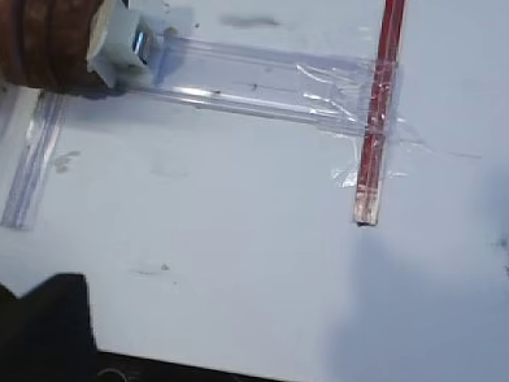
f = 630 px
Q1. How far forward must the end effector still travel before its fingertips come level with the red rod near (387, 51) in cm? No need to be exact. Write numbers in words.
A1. Twenty-three centimetres.

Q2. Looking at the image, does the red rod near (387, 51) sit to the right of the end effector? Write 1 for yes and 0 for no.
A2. 1

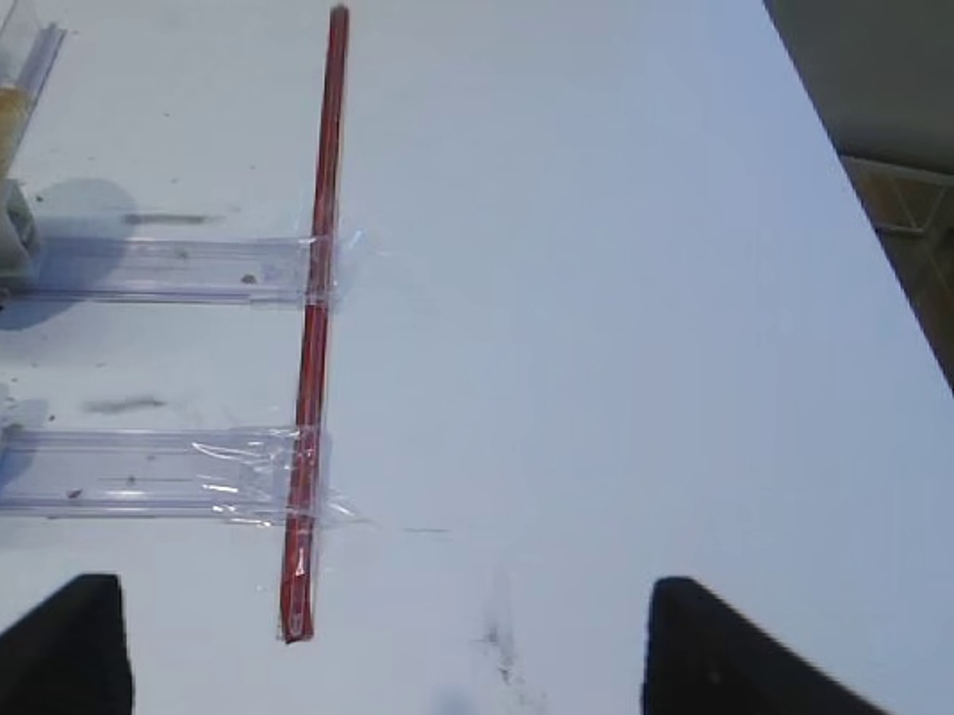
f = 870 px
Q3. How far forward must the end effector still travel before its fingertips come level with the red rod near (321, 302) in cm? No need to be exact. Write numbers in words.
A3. Twenty-eight centimetres.

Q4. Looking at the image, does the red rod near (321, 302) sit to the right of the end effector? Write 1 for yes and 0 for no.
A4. 0

